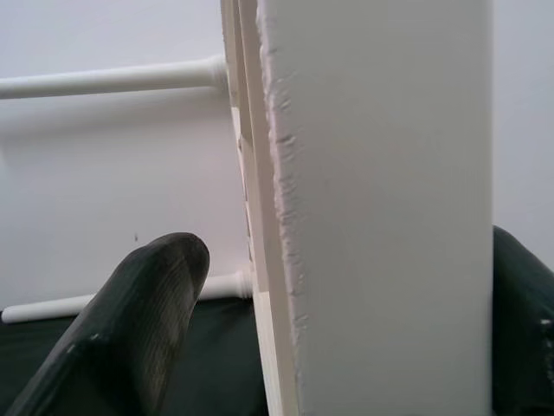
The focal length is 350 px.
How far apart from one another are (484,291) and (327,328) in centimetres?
2.9

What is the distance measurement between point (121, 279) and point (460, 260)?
6.2 centimetres

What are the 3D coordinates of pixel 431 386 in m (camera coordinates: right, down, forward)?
(0.029, 0.034, 0.065)

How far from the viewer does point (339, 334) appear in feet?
0.208

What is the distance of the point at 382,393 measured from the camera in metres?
0.065

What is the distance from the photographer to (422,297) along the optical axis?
62 mm

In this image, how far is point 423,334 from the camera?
0.063 meters

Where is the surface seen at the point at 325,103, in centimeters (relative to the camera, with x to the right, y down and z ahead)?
(0.8, -1.7, 5.9)

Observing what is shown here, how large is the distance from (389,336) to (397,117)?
0.127ft

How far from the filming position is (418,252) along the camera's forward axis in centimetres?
6.1

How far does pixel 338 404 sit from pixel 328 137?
0.049 metres

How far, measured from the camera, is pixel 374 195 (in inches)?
2.41

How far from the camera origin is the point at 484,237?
62mm

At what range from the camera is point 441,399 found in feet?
0.215

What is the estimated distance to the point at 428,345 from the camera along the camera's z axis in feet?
0.209

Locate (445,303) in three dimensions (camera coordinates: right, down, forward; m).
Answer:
(0.030, 0.018, 0.062)

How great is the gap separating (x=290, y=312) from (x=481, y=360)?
3.7cm
